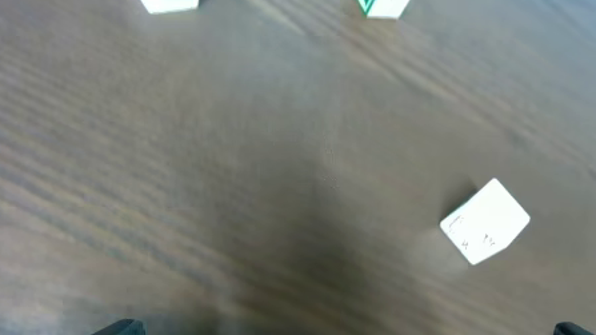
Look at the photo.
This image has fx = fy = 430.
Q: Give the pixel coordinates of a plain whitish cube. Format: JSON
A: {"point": [487, 222]}
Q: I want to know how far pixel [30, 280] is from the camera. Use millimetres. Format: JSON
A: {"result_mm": 173}
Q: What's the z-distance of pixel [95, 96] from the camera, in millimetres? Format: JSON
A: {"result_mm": 223}
